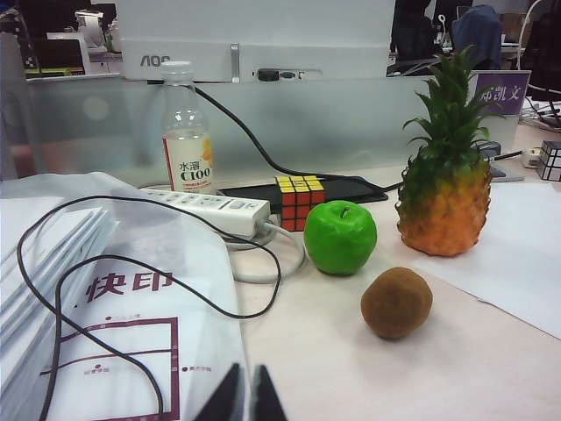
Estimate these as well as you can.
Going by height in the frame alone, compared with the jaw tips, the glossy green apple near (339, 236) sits higher.
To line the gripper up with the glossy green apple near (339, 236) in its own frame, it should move 5.8 cm to the right and 13.6 cm down.
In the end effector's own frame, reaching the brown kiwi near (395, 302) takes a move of 9.5 cm to the right, 14.2 cm down and 18.4 cm forward.
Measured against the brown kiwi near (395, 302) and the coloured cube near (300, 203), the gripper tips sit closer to the brown kiwi.
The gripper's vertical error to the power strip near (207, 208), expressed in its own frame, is 15.4 cm down.
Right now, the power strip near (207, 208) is 40.5 cm from the gripper tips.
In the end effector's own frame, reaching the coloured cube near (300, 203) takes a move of 2.1 cm to the right, 15.6 cm down and 38.3 cm forward.
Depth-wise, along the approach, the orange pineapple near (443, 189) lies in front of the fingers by 31.8 cm.
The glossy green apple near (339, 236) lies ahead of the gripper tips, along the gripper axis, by 27.2 cm.
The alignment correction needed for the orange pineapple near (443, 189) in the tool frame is 17.1 cm to the right and 10.6 cm down.
